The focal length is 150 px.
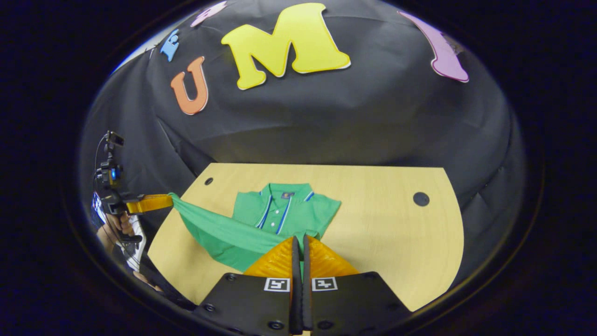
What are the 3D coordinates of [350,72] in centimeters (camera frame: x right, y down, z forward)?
(12.3, -26.7, 26.3)

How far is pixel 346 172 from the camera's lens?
475 mm

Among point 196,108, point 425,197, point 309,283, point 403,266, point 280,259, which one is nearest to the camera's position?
point 309,283

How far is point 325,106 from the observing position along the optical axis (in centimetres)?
35.8

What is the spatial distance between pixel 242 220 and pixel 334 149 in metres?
0.384

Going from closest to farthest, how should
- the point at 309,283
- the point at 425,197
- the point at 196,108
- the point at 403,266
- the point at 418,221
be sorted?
1. the point at 309,283
2. the point at 403,266
3. the point at 418,221
4. the point at 425,197
5. the point at 196,108

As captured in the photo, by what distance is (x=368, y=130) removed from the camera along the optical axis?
37.2cm

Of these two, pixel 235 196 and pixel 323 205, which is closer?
pixel 323 205

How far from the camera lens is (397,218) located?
297mm

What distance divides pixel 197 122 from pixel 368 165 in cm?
74.9

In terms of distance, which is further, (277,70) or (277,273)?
(277,70)

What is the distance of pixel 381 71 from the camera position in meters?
0.229

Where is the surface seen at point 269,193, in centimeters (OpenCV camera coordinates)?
(-9.6, 7.8, 47.3)

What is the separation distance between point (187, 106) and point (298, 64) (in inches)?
22.23

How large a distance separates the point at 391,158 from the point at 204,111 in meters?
0.739

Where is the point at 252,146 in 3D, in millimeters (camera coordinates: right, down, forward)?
(-185, -114, 568)

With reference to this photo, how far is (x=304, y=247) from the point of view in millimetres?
115

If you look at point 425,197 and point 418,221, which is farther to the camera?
point 425,197

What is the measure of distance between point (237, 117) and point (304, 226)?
0.461 metres

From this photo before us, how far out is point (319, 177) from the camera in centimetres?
48.8

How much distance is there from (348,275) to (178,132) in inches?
39.21

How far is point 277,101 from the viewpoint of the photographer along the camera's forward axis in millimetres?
387

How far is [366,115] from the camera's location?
34.0 cm
